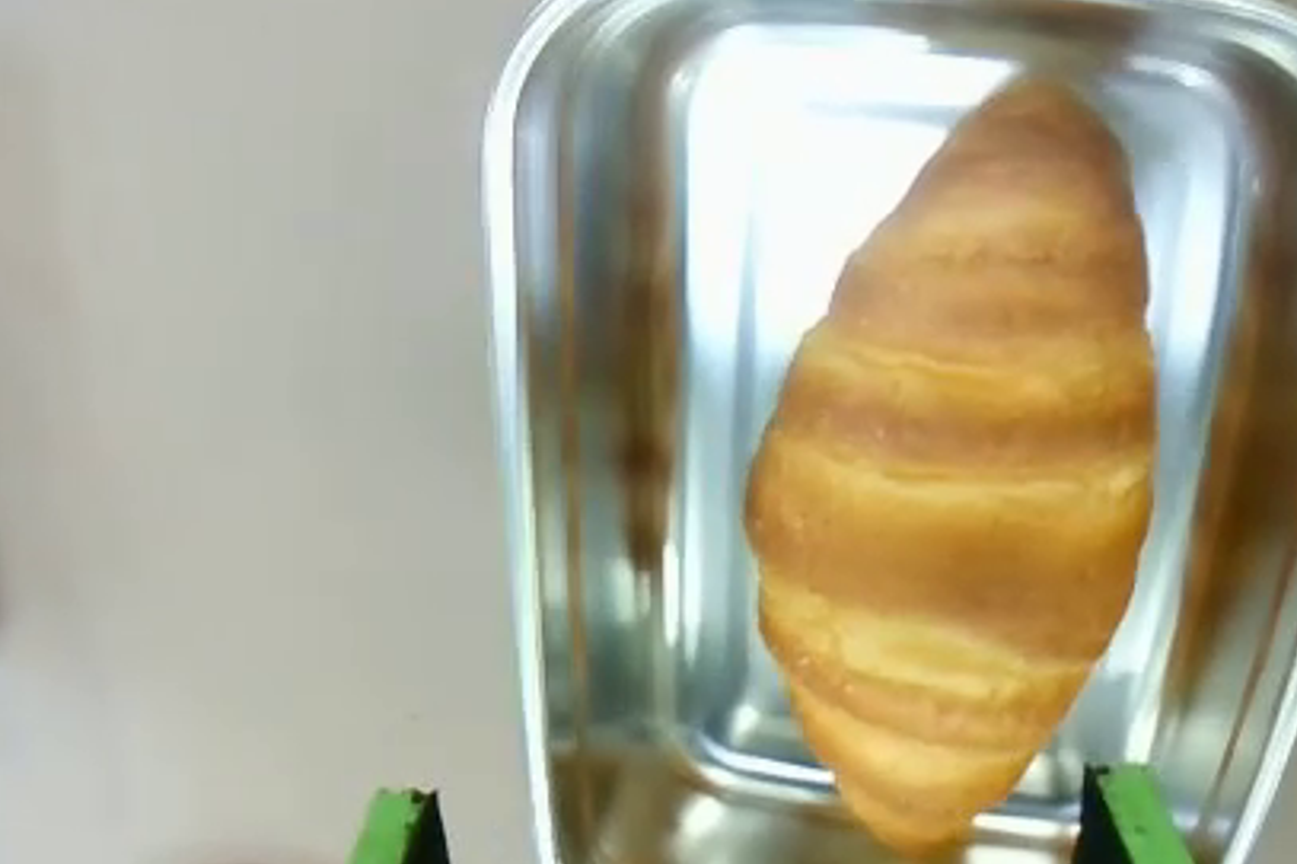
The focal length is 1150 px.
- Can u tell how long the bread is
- 4.5 inches
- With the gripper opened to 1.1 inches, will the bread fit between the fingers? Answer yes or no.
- no
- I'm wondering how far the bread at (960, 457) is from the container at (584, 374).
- 2.5 inches
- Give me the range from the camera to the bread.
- 6.6 inches
